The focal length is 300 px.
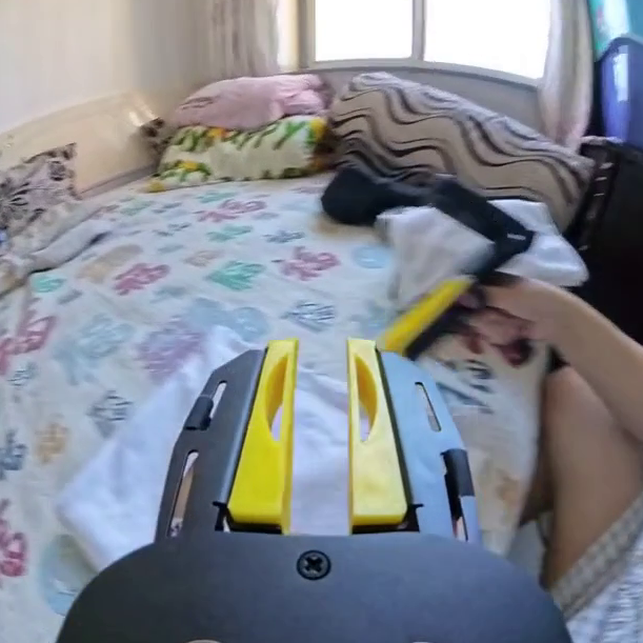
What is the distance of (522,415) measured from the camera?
312mm

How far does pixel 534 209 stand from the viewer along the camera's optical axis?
0.424 meters

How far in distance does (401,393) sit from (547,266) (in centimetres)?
42.0

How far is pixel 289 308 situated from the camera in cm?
46.5

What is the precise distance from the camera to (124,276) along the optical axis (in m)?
0.580

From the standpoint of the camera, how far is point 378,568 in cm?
4.2

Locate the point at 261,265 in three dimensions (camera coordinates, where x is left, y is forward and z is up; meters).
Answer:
(0.118, 0.568, 0.110)

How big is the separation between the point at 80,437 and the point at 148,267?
0.427 metres

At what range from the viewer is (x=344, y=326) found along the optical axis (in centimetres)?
42.9

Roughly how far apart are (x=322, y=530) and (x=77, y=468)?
29.3cm

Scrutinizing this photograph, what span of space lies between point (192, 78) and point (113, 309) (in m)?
2.165

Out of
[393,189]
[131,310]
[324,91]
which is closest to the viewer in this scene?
[131,310]

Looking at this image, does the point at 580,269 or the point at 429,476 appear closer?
the point at 429,476

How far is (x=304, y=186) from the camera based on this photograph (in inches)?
40.72

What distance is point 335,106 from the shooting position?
1.081 meters

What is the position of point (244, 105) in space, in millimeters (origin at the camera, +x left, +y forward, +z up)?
(373, 1184, 1050)

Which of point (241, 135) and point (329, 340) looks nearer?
point (329, 340)

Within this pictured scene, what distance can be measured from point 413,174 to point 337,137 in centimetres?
49.2

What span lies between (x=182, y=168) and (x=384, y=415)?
5.043 ft

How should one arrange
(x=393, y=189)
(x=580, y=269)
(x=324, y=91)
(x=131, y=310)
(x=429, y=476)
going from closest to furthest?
1. (x=429, y=476)
2. (x=580, y=269)
3. (x=131, y=310)
4. (x=393, y=189)
5. (x=324, y=91)

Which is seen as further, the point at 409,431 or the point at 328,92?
the point at 328,92

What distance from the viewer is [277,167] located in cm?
116.3

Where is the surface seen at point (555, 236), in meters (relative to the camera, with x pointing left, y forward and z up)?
(-0.398, 0.397, 0.148)
